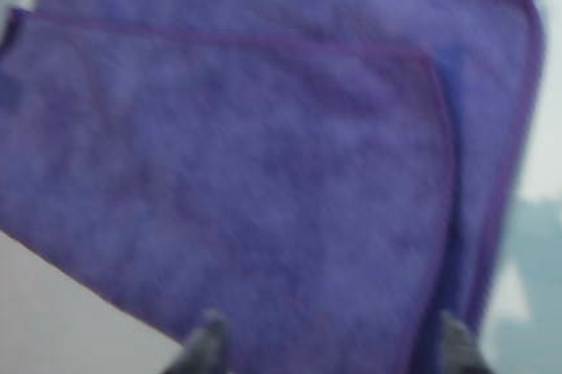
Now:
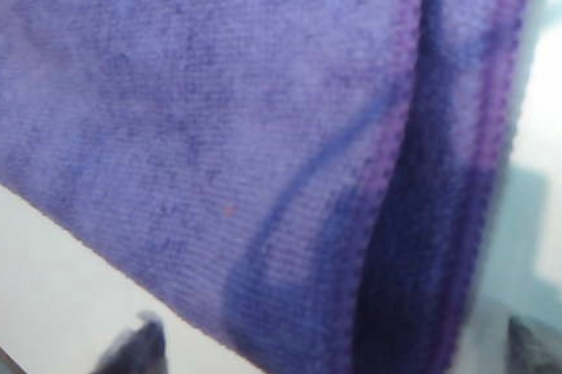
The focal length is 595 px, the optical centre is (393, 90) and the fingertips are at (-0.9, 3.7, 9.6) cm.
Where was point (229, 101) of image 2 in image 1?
[323, 255]
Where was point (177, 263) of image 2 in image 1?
[278, 358]
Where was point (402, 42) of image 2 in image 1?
[442, 226]
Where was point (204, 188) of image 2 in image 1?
[300, 308]
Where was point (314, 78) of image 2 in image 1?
[385, 243]
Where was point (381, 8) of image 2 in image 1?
[430, 207]
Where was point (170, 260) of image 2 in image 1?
[272, 357]
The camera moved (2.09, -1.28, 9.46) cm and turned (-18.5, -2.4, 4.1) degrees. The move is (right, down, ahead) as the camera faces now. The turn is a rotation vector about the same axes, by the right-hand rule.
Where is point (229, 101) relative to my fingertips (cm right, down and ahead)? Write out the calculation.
Same point in image 1: (323, 255)
Lens distortion: small
With the camera's turn undone = (323, 255) rotated by (18.5, 2.4, -4.1) degrees = (355, 62)
Parallax in x = 355 - 229 = 126 px
Pixels from centre = 355 - 393 = -38 px
Depth = (focal length · move right - pixels from centre · move ahead) / parallax = (595 · 2.09 - (-38) · 9.46) / 126 = (1243.55 - (-359.48)) / 126 = 1603.03 / 126 = 12.7 cm
Right of the camera = (x - centre x) · depth / focal length = (229 - 393) · 12.7 / 595 = -3.5 cm
Down from the camera = (y - centre y) · depth / focal length = (101 - 90) · 12.7 / 595 = 0.2 cm
Offset = (right, down, depth) - fingertips = (-3.5, 0.2, 12.7) - (-0.9, 3.7, 9.6) = (-2.6, -3.5, 3.1) cm
Would the fingertips close on that exact spot? no
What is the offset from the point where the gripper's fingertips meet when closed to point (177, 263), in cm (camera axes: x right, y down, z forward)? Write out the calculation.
Same point in image 1: (278, 358)
Lens distortion: small
With the camera's turn undone = (278, 358) rotated by (18.5, 2.4, -4.1) degrees = (324, 155)
Parallax in x = 324 - 177 = 147 px
Pixels from centre = 324 - 393 = -69 px
Depth = (focal length · move right - pixels from centre · move ahead) / parallax = (595 · 2.09 - (-69) · 9.46) / 147 = (1243.55 - (-652.74)) / 147 = 1896.29 / 147 = 12.9 cm
Right of the camera = (x - centre x) · depth / focal length = (177 - 393) · 12.9 / 595 = -4.7 cm
Down from the camera = (y - centre y) · depth / focal length = (263 - 90) · 12.9 / 595 = 3.8 cm
Offset = (right, down, depth) - fingertips = (-4.7, 3.8, 12.9) - (-0.9, 3.7, 9.6) = (-3.8, 0.1, 3.3) cm
Would the fingertips close on that exact spot? no
